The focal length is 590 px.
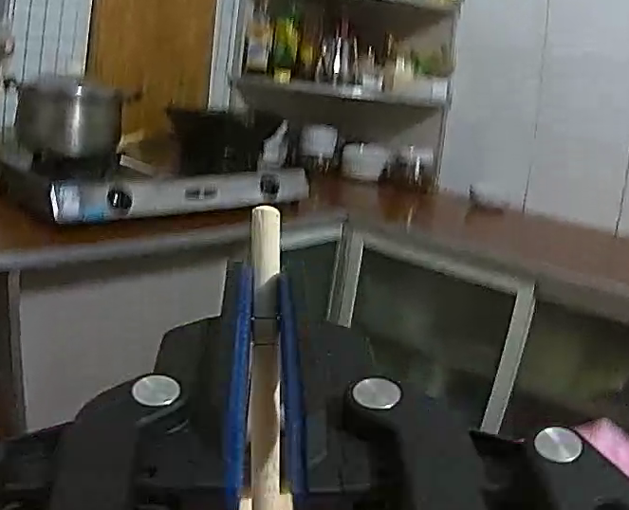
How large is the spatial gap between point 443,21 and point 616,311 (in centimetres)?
121.3

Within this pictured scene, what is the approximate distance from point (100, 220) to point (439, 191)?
1.268m

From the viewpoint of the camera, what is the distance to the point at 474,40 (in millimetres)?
1832

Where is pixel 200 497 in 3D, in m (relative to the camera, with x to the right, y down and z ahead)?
(-0.014, 0.032, 0.071)

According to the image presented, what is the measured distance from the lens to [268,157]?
1.684 m

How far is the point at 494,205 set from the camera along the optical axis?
182.7 cm

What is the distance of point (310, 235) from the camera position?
147.5 cm

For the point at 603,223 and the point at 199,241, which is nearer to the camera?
the point at 199,241

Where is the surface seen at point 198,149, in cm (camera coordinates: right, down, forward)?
(-28.9, -26.2, 143.0)

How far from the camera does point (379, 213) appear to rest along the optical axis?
1572 mm

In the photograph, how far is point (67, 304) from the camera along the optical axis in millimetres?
1063

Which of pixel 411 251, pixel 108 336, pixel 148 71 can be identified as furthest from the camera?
pixel 148 71

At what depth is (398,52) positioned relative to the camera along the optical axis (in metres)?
1.861

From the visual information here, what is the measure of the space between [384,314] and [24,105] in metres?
1.040

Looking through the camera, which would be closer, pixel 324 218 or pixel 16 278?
pixel 16 278

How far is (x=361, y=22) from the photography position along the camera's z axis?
1.886m

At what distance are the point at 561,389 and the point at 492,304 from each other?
27.3 centimetres

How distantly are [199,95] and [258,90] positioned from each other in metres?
0.254

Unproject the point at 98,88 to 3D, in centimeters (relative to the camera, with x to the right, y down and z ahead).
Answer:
(-45.6, -34.1, 113.9)

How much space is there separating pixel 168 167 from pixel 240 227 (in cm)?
24.8

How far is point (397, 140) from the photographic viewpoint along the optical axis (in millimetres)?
2064

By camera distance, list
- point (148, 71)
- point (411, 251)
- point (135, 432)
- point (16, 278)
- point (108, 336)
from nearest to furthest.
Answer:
point (135, 432) → point (16, 278) → point (108, 336) → point (411, 251) → point (148, 71)
